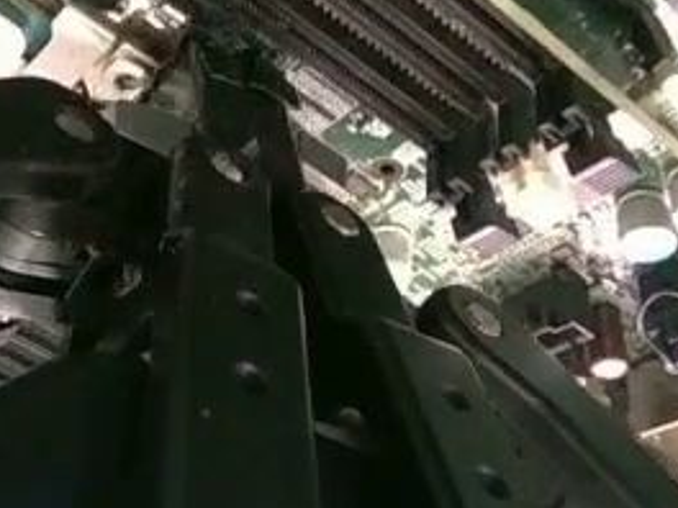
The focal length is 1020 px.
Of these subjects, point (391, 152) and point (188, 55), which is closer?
point (188, 55)

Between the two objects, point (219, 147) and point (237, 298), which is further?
point (219, 147)

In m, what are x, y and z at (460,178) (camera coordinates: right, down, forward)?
(0.017, -0.011, 0.154)

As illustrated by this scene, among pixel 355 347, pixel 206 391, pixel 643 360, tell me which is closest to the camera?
pixel 206 391

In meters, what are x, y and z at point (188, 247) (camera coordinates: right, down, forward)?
(-0.014, -0.001, 0.094)

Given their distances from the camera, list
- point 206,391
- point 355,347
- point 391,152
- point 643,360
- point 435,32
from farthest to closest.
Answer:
point 643,360 > point 391,152 > point 435,32 > point 355,347 > point 206,391

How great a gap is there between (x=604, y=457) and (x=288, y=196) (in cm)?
4.4

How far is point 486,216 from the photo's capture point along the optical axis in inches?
5.95

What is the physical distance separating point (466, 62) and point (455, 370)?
0.062 meters

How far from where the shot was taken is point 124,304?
10.1cm

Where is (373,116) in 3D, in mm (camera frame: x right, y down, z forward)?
(5, -21, 159)

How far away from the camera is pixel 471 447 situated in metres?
0.090

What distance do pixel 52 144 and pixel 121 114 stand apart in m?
0.024

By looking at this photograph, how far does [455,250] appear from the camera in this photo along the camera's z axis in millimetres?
185

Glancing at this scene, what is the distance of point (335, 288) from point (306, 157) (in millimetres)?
55

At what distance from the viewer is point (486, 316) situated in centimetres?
12.3

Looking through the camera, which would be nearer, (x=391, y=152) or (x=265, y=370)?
(x=265, y=370)

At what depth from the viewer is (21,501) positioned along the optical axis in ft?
0.225

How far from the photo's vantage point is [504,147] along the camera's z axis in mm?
148

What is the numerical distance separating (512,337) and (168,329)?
50mm

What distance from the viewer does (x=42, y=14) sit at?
0.144 metres

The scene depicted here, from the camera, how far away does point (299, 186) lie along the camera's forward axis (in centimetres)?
12.8
